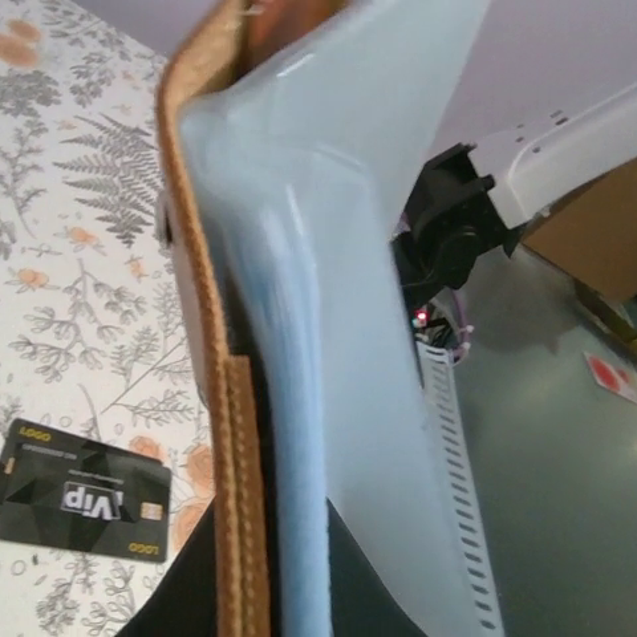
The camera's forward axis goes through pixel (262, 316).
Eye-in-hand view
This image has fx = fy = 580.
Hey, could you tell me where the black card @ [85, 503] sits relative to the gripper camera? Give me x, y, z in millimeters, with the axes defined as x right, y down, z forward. (-90, 95, 292)
